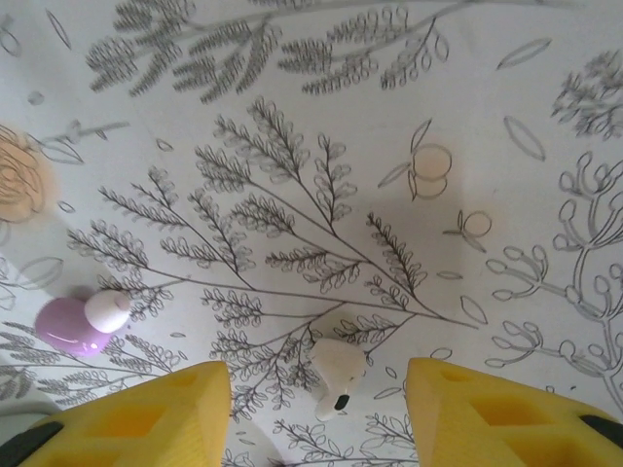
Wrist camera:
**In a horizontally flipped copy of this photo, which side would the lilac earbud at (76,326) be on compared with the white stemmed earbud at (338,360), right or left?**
right

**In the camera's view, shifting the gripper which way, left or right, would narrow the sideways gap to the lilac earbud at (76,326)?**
left

